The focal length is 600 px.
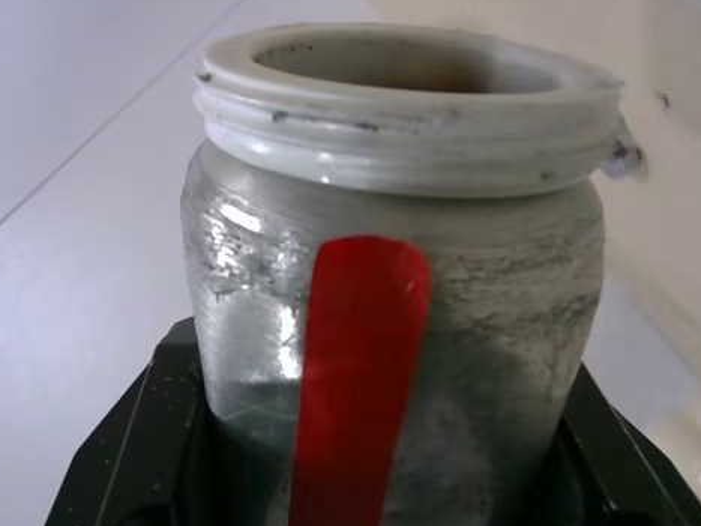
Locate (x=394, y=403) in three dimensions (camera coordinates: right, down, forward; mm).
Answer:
(4, 14, 57)

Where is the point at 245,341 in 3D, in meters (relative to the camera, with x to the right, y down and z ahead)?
(-0.011, 0.008, 0.059)

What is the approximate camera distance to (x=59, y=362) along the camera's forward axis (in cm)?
59.3

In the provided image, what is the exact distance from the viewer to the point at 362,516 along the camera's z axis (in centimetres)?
6.1

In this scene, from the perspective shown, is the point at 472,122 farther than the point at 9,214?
No

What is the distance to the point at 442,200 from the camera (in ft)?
0.182

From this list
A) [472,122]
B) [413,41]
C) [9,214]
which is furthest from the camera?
[9,214]

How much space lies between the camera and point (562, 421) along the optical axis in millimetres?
68

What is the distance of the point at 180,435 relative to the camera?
61 millimetres

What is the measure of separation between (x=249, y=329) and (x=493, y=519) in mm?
36

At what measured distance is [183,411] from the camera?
0.211ft

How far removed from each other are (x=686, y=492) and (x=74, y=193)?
1.984ft

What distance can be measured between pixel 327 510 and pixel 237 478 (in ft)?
0.037

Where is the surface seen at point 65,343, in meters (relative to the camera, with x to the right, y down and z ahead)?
(-0.295, 0.083, 0.590)

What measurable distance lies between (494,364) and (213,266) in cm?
2.9

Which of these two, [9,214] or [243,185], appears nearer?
[243,185]

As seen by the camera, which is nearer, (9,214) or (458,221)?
(458,221)

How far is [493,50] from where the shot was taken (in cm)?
7.4

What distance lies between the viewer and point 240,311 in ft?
0.192

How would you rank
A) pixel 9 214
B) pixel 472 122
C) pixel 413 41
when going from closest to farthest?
pixel 472 122
pixel 413 41
pixel 9 214

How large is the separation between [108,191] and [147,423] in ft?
1.825

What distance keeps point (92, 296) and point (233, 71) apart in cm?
58.0

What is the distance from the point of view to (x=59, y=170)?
22.58 inches
